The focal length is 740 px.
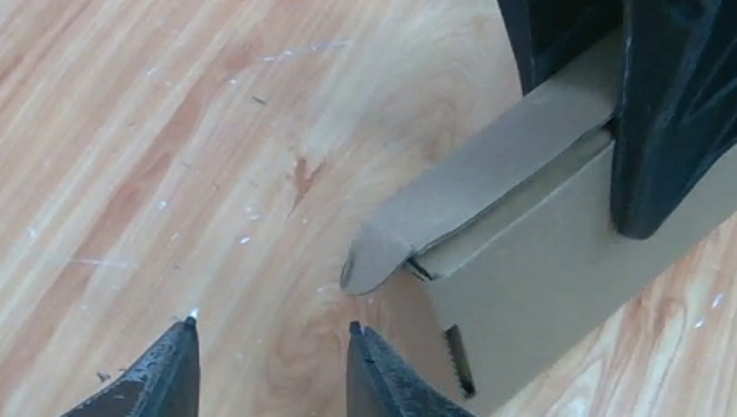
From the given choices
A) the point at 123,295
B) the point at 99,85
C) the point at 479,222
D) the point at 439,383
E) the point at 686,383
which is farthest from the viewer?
the point at 99,85

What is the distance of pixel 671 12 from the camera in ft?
0.48

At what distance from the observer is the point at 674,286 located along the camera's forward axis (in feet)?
0.91

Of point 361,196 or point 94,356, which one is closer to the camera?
point 94,356

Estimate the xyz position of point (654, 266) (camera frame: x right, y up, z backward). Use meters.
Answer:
(0.084, -0.018, -0.230)

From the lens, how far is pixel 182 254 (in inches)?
11.37

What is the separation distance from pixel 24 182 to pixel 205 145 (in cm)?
8.2

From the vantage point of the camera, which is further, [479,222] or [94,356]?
[94,356]

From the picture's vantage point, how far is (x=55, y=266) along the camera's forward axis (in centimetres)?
28.8

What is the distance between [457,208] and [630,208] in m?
0.05

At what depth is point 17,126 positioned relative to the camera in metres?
0.33

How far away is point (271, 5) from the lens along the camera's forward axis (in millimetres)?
357

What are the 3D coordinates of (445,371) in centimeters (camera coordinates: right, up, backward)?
(2.0, -4.4, -19.8)

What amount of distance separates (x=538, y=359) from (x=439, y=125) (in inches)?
4.98

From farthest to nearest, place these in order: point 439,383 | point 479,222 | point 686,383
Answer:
point 686,383, point 439,383, point 479,222

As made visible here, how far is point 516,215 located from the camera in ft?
0.57

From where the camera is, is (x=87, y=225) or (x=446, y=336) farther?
(x=87, y=225)

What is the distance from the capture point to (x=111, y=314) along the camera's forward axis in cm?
27.7

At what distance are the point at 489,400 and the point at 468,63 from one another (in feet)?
0.55

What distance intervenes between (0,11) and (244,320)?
0.726 feet

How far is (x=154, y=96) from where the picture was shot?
33.1 centimetres

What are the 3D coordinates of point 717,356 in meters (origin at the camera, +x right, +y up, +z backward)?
(0.118, -0.051, -0.263)

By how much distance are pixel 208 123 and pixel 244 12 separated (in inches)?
2.59
